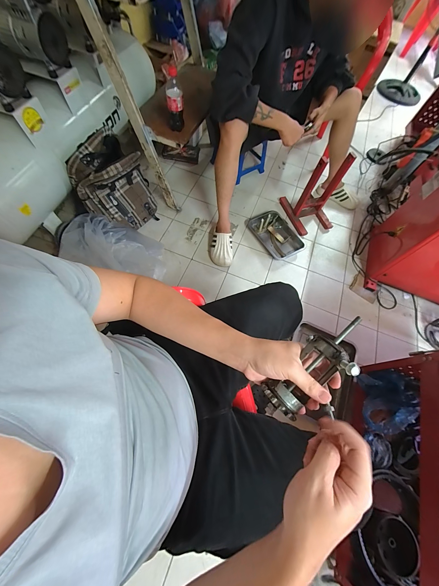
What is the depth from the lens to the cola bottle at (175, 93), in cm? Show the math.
Edges: (171, 64), (177, 131)
True size across the line of sight ≈ 26.1 cm
Size in the image = √((177 − 171)² + (131 − 64)²) = 67 px
Focal length ≈ 230 px
Distance = focal length × true size / size in the image = 230 × 26.1 / 67 = 89.6 cm
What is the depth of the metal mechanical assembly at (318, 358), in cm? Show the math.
Edges: (360, 320), (272, 410)
True size across the line of sight ≈ 15.7 cm
Size in the image = √((360 − 272)² + (410 − 320)²) = 126 px
Distance = focal length × true size / size in the image = 230 × 15.7 / 126 = 28.7 cm
